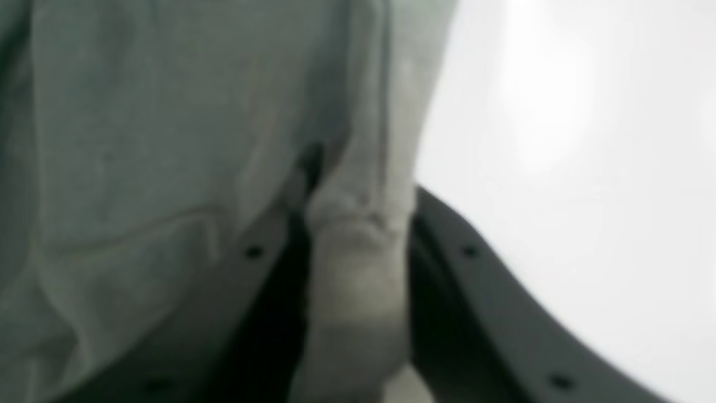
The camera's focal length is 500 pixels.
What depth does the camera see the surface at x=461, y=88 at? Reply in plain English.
The camera sees the surface at x=461, y=88 at a depth of 13.2 cm.
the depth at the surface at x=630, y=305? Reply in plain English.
The depth at the surface at x=630, y=305 is 10.6 cm.
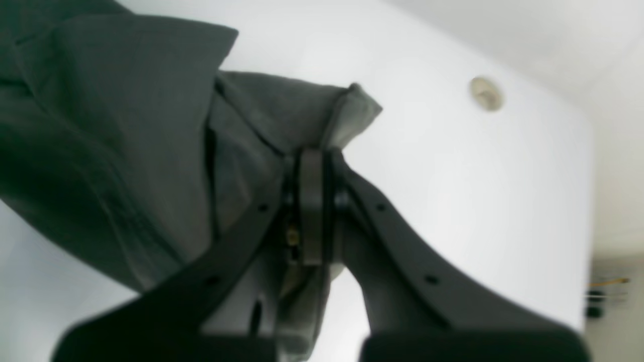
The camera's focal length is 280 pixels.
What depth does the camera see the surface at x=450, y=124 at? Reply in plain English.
The camera sees the surface at x=450, y=124 at a depth of 46.7 cm.
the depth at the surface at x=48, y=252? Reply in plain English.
The depth at the surface at x=48, y=252 is 24.9 cm.
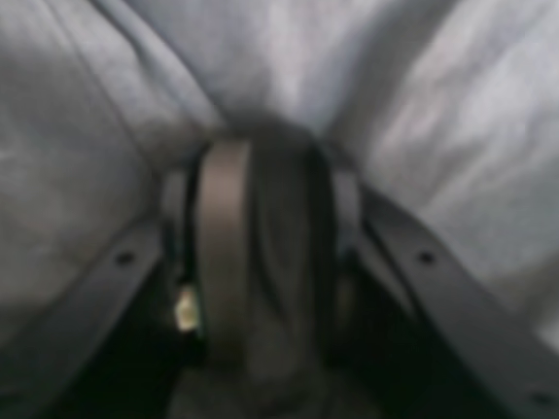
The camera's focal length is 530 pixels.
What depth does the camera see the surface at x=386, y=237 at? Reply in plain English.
The camera sees the surface at x=386, y=237 at a depth of 8.8 cm.
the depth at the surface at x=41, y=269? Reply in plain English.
The depth at the surface at x=41, y=269 is 11.0 cm.
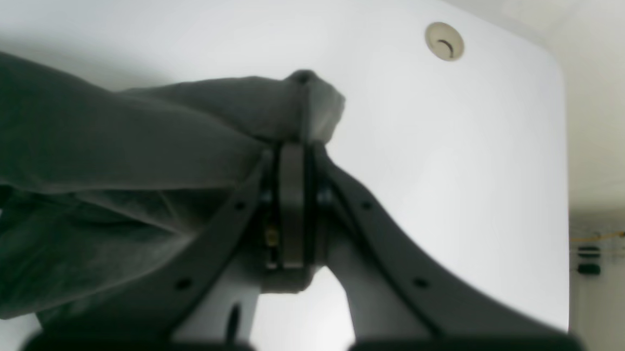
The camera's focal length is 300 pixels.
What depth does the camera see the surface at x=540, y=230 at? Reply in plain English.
The camera sees the surface at x=540, y=230 at a depth of 40.7 cm.
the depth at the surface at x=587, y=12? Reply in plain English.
The depth at the surface at x=587, y=12 is 48.7 cm.
